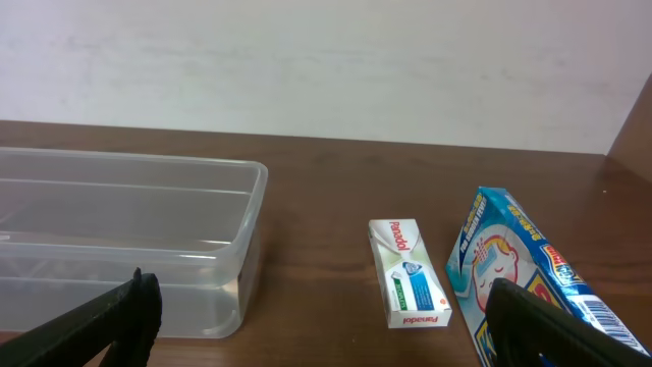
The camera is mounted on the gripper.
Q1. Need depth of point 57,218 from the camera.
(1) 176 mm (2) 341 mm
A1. (2)

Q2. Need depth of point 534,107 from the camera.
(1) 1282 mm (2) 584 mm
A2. (2)

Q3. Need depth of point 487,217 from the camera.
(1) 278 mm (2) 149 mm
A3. (1)

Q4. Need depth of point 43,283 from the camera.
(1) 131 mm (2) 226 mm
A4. (2)

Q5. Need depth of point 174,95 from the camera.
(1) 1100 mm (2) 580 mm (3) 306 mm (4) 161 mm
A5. (2)

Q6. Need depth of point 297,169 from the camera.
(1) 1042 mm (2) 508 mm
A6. (2)

